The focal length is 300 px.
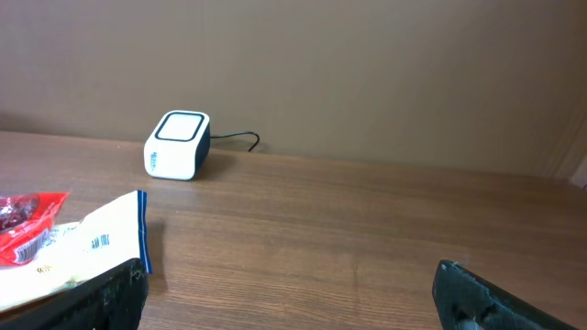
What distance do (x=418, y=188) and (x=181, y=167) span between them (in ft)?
1.371

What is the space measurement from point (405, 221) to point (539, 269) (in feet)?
0.539

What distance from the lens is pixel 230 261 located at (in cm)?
34.8

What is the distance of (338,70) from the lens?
1.837ft

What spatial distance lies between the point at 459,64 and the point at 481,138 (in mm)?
161

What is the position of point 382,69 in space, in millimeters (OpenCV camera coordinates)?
(170, -176, 552)

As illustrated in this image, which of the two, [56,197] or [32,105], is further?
[32,105]

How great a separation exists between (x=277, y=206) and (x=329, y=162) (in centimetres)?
19.7

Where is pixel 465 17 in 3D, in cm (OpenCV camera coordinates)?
(29.9, -25.0, 50.4)

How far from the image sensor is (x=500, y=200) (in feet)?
1.684

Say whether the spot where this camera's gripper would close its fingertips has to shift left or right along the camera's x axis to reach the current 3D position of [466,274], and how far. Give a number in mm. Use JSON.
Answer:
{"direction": "right", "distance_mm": 48}

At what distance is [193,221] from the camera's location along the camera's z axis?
1.351ft

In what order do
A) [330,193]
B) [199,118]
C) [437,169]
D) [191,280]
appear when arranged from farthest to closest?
[437,169]
[199,118]
[330,193]
[191,280]

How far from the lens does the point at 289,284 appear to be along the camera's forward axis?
12.69 inches

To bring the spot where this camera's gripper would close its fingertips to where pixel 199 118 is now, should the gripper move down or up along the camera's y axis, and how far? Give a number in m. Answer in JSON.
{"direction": "up", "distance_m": 0.118}

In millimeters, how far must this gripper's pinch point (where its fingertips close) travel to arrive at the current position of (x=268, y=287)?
243

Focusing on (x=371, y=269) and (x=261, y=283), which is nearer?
(x=261, y=283)

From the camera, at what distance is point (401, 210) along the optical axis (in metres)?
0.467

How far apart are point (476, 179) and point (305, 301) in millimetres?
459

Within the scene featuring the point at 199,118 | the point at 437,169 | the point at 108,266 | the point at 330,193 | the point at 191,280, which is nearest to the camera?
the point at 108,266

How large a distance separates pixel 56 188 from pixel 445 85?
2.258 feet

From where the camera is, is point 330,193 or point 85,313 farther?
point 330,193

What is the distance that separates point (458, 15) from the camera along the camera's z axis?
50.3cm

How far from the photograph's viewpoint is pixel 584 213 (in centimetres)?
49.4

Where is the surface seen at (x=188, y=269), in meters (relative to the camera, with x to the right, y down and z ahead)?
(-0.115, 0.118, 0.332)

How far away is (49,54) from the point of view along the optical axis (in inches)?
23.53

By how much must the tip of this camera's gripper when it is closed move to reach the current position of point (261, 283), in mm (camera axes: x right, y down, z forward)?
(-31, 95, 226)
